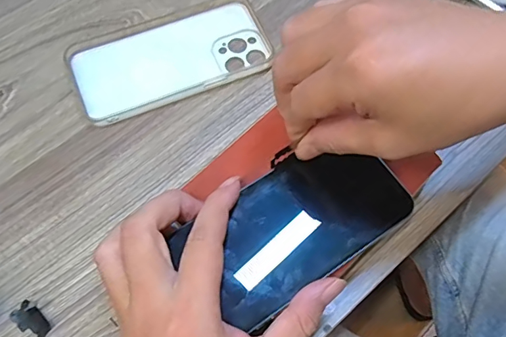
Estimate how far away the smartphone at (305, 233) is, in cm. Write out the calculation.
Edge pixels: (222, 319), (398, 180)
Real span across the line of sight: about 14.3 cm
Apparent span = sqrt((398 - 222)^2 + (319 - 180)^2) = 224 px
Focal length: about 470 px
Distance from the camera = focal length * real span / apparent span = 470 * 14.3 / 224 = 30.0 cm
